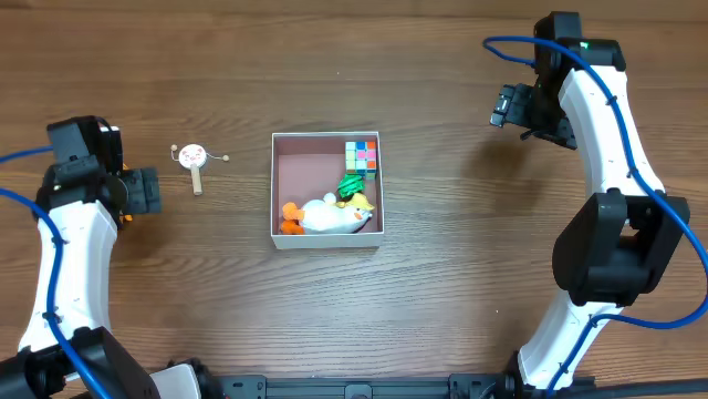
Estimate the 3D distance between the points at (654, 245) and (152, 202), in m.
0.662
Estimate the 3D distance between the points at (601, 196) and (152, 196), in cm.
61.2
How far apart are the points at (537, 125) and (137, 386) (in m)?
0.637
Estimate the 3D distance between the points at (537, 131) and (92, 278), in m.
0.639
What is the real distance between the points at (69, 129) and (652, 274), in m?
0.672
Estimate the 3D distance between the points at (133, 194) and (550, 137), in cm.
63.5
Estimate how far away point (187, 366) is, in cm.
67.7
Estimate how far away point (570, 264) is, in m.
0.539
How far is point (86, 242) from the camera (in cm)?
49.5
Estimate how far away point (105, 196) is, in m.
0.563
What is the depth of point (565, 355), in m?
0.628
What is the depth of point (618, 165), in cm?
51.5
